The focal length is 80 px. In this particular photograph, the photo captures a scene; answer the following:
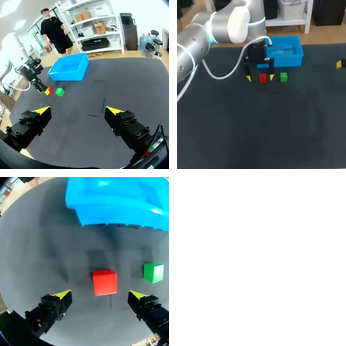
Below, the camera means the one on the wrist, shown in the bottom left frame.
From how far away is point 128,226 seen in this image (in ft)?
0.351

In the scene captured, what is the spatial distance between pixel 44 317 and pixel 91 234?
11.9cm

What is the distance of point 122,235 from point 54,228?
0.114m

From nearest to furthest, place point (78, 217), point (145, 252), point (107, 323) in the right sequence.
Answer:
point (78, 217), point (145, 252), point (107, 323)

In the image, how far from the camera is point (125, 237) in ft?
0.360

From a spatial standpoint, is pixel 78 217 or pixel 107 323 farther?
pixel 107 323

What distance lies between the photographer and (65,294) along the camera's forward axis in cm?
9.3

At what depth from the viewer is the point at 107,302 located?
0.124 meters

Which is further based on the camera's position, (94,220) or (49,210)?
(49,210)

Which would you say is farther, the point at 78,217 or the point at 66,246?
the point at 66,246

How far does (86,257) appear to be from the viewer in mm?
119

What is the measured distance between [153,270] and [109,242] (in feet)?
0.279

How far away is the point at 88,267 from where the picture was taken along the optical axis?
0.120 meters

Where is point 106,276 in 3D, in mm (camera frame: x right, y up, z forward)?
(27, -18, 93)

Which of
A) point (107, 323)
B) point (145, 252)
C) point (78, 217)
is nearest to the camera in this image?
point (78, 217)

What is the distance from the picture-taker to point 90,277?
0.122 meters

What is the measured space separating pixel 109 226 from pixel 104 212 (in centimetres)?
4.8

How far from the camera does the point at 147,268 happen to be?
0.102m

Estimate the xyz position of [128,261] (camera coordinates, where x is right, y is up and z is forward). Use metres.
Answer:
(0.072, 0.000, 0.114)

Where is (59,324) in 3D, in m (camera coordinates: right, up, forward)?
(-0.072, -0.150, 0.139)

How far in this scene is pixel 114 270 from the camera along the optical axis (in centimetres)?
11.7

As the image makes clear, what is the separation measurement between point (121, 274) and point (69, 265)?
8.6 centimetres

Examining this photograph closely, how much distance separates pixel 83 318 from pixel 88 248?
139 millimetres
